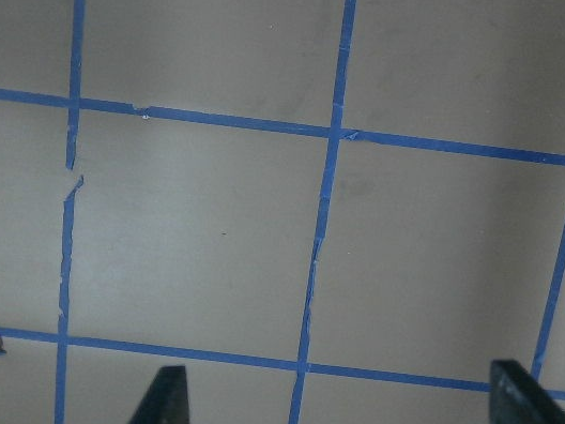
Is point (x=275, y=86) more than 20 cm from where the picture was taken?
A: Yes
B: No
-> A: Yes
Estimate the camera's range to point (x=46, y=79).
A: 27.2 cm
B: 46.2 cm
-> B: 46.2 cm
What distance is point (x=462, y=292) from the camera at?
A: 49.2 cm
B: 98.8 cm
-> A: 49.2 cm
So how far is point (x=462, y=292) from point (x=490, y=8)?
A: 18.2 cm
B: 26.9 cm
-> B: 26.9 cm
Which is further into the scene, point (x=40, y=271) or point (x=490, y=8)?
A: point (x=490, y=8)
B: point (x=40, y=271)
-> B: point (x=40, y=271)
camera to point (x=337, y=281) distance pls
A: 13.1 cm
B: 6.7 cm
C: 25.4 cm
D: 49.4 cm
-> D: 49.4 cm
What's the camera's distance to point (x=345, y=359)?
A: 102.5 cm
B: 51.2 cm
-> B: 51.2 cm
